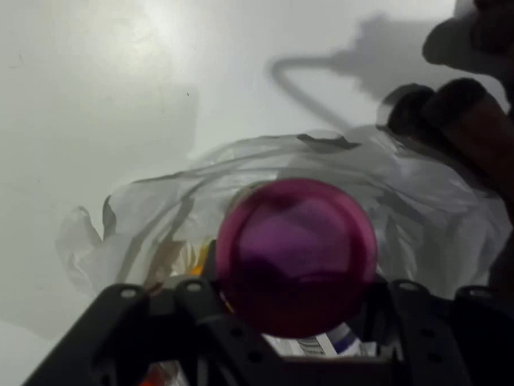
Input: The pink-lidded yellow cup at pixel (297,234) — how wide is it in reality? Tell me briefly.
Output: About 5.1 cm, judging by the image.
